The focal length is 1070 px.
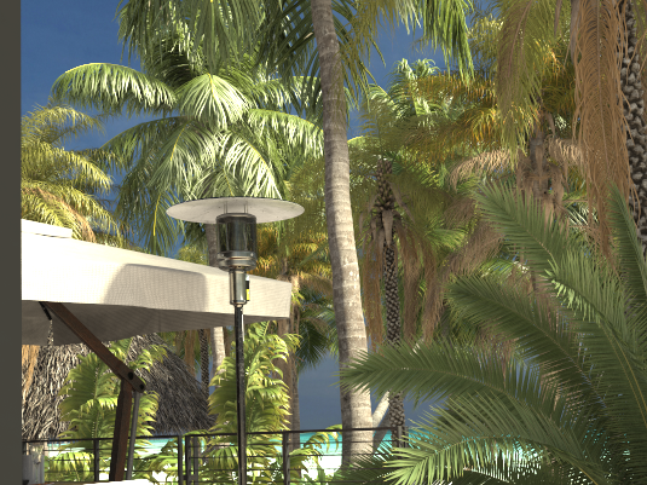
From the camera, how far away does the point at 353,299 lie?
1404 centimetres

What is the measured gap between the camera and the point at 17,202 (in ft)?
12.7

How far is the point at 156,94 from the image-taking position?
31.9m

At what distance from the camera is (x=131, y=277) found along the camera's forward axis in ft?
18.4

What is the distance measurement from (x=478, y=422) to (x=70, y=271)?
2.41 meters

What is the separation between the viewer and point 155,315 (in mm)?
7305

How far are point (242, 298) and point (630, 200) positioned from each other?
519cm

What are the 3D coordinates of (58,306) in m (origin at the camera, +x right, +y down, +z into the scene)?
(-1.60, 0.39, 6.67)

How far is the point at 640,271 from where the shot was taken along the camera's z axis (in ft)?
25.4

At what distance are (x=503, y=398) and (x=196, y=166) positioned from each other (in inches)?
895

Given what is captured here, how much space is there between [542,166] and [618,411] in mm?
14491

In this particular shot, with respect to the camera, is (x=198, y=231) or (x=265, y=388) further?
(x=198, y=231)

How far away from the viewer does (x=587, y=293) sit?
604 centimetres

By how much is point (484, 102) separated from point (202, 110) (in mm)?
8918

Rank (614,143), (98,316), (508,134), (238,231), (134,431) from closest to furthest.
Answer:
(238,231) → (134,431) → (98,316) → (614,143) → (508,134)

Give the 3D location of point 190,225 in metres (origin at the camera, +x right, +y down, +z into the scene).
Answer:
(-4.08, -0.51, 33.78)

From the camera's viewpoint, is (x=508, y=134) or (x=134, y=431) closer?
(x=134, y=431)

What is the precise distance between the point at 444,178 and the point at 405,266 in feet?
27.9

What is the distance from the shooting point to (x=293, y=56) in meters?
17.7

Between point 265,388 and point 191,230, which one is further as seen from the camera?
point 191,230

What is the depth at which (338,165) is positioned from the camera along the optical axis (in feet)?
47.4

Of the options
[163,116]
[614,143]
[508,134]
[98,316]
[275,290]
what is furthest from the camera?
[163,116]

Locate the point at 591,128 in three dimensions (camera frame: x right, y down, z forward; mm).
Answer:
(2296, -975, 9061)
